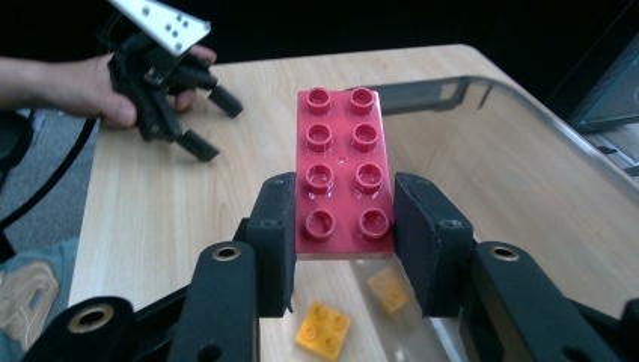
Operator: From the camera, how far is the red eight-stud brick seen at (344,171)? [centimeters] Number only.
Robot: 12.3
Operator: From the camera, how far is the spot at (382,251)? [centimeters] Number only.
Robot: 9.9
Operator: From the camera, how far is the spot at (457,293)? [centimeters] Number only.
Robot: 7.5
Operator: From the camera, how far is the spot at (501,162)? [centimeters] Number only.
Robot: 27.8
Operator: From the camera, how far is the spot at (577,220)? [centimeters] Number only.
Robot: 22.8
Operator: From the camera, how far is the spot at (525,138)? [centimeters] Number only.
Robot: 25.5
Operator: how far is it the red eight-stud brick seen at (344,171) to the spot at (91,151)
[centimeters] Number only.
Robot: 139.3
